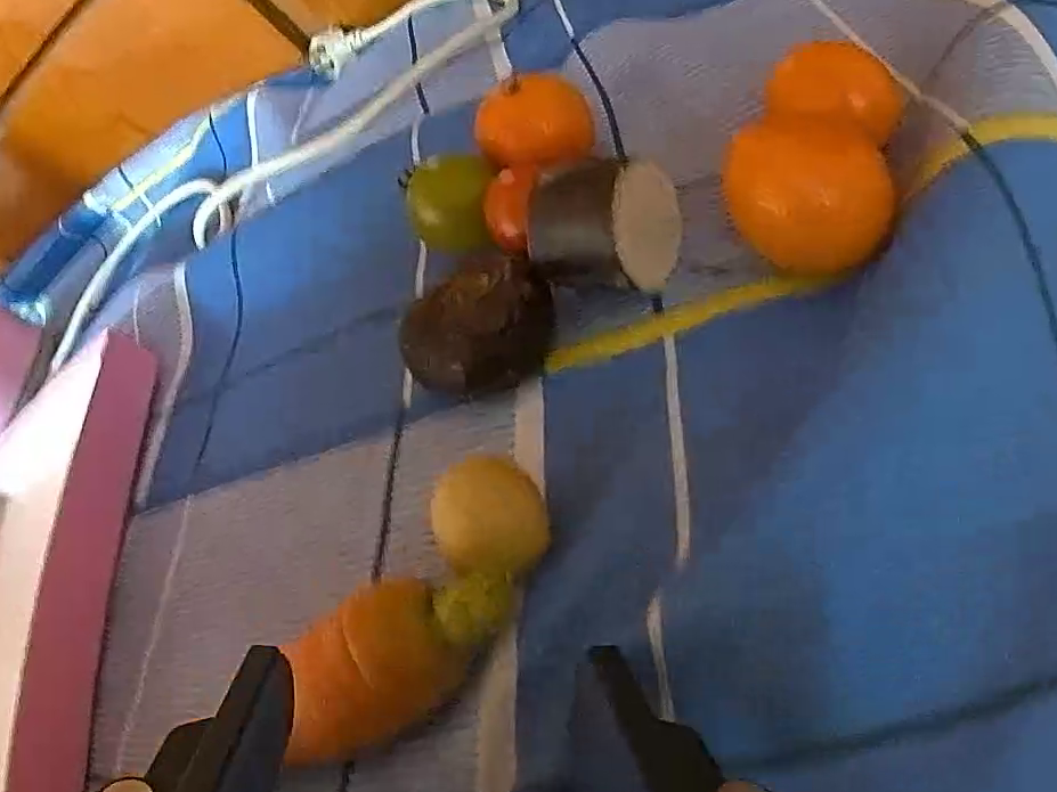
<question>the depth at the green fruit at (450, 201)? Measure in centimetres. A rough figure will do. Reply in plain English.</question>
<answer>The distance from the camera to the green fruit at (450, 201) is 21 centimetres.</answer>
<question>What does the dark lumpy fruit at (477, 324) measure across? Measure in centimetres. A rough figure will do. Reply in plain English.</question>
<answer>In reality, the dark lumpy fruit at (477, 324) is 4 centimetres wide.</answer>
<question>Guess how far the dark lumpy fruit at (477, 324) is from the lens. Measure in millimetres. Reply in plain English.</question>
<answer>From the viewpoint of this photo, the dark lumpy fruit at (477, 324) is 174 millimetres away.</answer>
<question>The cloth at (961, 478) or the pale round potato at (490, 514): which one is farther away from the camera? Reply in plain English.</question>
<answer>When the cloth at (961, 478) and the pale round potato at (490, 514) are compared by camera distance, the farther is the pale round potato.</answer>
